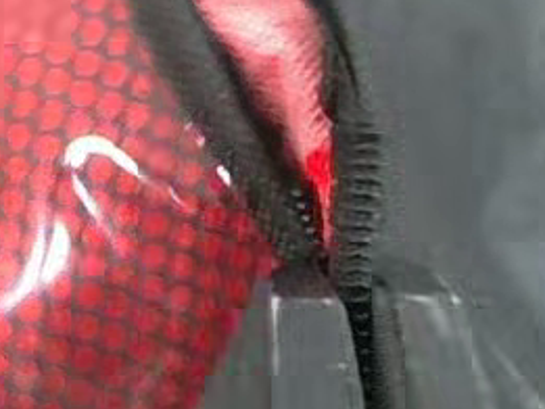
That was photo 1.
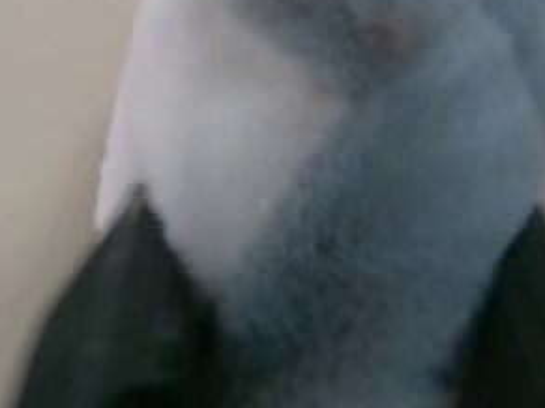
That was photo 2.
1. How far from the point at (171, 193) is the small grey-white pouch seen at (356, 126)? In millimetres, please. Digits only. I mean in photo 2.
22
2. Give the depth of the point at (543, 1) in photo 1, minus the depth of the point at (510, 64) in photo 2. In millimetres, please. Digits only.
127
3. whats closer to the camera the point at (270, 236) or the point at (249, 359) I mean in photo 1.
point at (249, 359)
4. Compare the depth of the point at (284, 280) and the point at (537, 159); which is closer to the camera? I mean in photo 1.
point at (284, 280)
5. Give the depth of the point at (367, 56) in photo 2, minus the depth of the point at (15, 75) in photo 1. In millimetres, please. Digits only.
-62
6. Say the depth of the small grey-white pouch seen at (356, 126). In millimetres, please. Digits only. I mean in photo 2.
68
